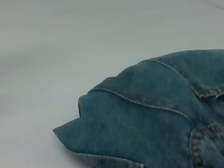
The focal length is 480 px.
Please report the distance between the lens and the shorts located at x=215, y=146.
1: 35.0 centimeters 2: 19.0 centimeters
1
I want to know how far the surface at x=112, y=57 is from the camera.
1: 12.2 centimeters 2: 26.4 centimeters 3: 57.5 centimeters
3
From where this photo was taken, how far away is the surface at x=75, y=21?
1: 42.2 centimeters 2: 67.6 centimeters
2
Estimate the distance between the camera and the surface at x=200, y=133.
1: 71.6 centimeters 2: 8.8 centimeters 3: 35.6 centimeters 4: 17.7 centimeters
3
